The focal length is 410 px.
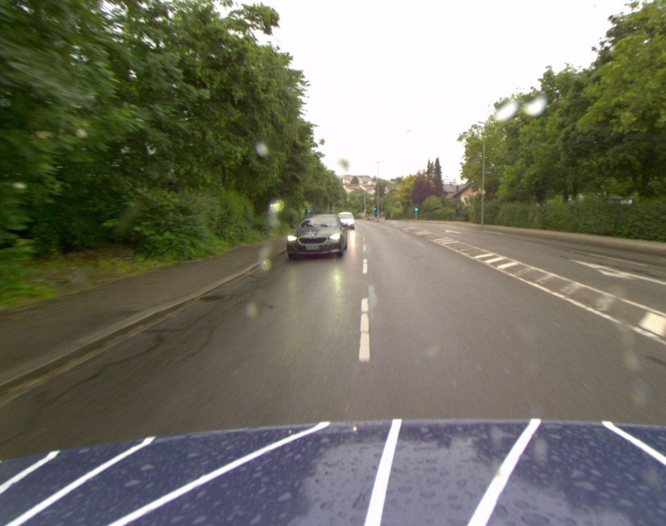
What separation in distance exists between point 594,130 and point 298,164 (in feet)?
53.8

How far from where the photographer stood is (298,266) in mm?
13423

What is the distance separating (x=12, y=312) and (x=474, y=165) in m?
42.9

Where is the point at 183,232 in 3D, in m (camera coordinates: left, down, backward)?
(4.24, -0.96, -12.91)

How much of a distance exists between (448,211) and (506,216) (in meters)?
33.8

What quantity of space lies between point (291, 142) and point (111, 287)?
17.2 metres

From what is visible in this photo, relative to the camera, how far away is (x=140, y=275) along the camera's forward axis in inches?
434

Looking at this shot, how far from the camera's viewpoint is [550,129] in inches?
940

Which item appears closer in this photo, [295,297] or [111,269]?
[295,297]

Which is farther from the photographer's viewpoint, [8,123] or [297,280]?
[297,280]

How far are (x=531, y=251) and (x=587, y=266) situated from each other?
393 centimetres

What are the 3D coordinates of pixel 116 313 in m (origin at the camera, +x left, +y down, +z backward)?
(3.45, 0.78, -7.59)

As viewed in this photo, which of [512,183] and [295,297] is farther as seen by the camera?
[512,183]

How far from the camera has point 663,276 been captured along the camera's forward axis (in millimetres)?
9100

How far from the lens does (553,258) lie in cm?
1289

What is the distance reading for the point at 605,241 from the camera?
18.4 metres

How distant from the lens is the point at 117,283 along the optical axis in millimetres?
10573

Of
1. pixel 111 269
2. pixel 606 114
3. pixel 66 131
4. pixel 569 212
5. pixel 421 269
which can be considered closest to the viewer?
pixel 66 131

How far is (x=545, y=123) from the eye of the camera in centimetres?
2519

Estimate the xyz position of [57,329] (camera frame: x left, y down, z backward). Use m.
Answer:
(3.75, 0.87, -6.60)

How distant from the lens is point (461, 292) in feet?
26.1

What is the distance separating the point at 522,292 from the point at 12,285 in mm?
9040

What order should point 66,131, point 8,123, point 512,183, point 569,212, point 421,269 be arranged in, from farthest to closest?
point 512,183 → point 569,212 → point 421,269 → point 66,131 → point 8,123
